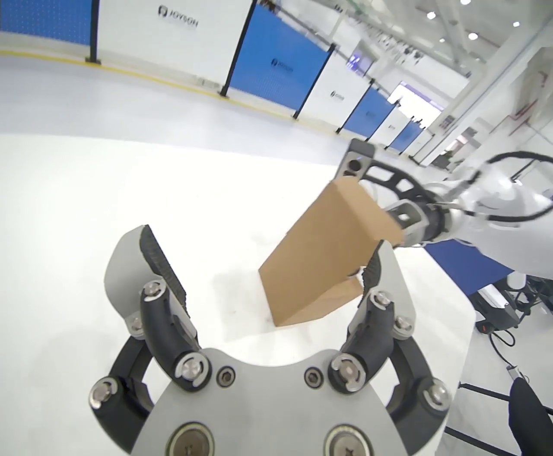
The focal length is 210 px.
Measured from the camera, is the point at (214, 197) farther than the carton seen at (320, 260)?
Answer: yes
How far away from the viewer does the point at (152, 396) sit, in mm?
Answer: Its depth is about 160 mm.
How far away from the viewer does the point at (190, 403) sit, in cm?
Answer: Somewhere near 5.2 cm.
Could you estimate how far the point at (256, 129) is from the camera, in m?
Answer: It's 2.444 m away.
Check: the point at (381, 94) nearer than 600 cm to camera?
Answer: yes
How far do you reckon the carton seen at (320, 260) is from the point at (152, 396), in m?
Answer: They're about 0.181 m apart.
